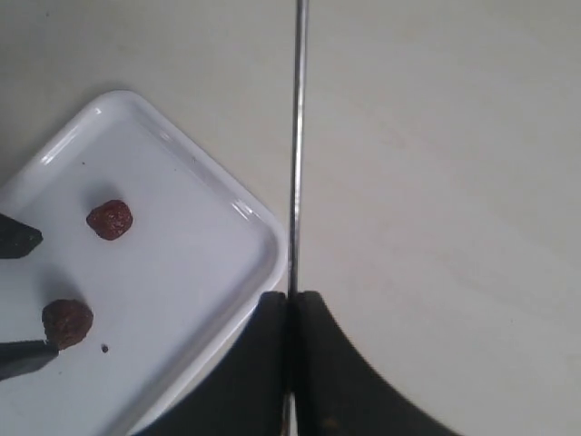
In camera coordinates, the spot at pixel (99, 102) has a depth of 32.6 centimetres.
The distance between the lens and the spot at pixel (513, 288) is 24.4 centimetres.
Looking through the camera, the spot at pixel (285, 233) is about 27.2 centimetres away.
The depth of the spot at pixel (29, 286) is 30.0 centimetres.
